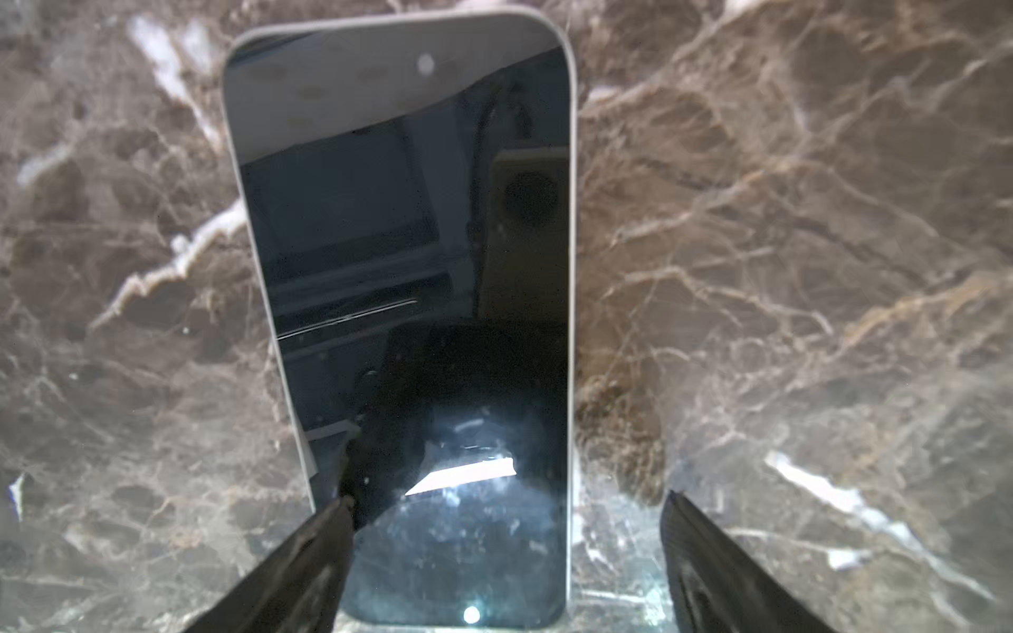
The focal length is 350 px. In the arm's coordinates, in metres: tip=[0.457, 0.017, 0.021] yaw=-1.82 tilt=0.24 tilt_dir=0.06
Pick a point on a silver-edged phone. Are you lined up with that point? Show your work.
Silver-edged phone: pixel (400, 247)
Where the gripper would land: (504, 498)
Error right in the picture ≈ -0.024 m
Error up in the picture ≈ 0.066 m
Picture right, in the arm's axes = (cos(yaw), sin(yaw)) = (cos(-1.82), sin(-1.82)) = (-0.247, -0.969)
Picture up, in the arm's axes = (-sin(yaw), cos(yaw)) = (0.969, -0.247)
Move = error right * picture right + error up * picture up = -0.024 * (-0.247, -0.969) + 0.066 * (0.969, -0.247) = (0.070, 0.007) m
Target = tip + move = (0.457, 0.017) + (0.070, 0.007) = (0.527, 0.024) m
Distance to move = sqrt(0.070^2 + 0.007^2) = 0.070 m
Lined up (within 0.02 m)? 0.070 >= 0.02, so no
